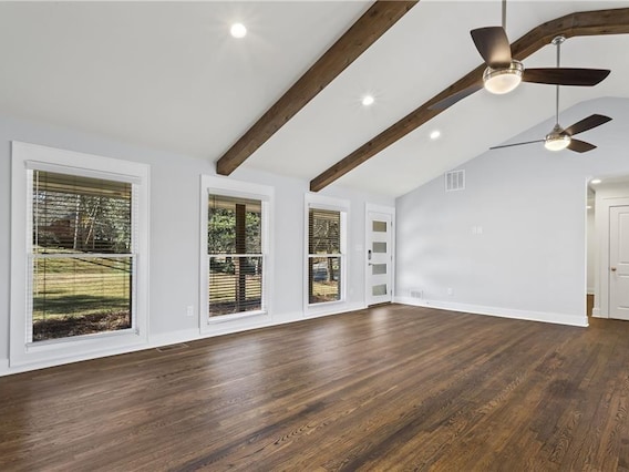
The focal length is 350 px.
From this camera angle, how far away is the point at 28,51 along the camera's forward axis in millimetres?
2767

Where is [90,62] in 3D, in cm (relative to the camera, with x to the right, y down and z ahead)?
(-189, -146, 296)

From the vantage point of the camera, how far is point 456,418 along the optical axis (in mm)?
2588

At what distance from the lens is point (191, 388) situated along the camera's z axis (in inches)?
121

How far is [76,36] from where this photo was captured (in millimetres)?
2707

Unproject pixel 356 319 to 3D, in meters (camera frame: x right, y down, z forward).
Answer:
(0.72, 1.44, 6.05)

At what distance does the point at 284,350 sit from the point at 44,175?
10.4 feet

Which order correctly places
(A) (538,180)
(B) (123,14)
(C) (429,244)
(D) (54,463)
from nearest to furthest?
(D) (54,463) < (B) (123,14) < (A) (538,180) < (C) (429,244)

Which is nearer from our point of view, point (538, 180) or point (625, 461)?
point (625, 461)

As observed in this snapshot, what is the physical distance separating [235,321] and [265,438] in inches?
114

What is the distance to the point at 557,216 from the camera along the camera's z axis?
230 inches

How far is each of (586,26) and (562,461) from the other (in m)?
3.96

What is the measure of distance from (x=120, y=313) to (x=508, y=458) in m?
4.03

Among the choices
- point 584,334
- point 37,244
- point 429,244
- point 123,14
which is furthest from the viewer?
point 429,244

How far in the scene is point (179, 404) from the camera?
275 centimetres

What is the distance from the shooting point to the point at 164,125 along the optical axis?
12.9 ft

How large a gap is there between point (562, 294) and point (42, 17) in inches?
287

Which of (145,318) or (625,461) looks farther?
(145,318)

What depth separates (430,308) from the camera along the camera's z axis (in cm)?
711

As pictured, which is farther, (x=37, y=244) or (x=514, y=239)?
(x=514, y=239)

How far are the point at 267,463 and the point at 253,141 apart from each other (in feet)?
10.9

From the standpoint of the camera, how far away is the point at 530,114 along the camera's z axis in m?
5.71

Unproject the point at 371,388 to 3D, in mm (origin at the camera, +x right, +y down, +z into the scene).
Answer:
(505, 1349, 3110)
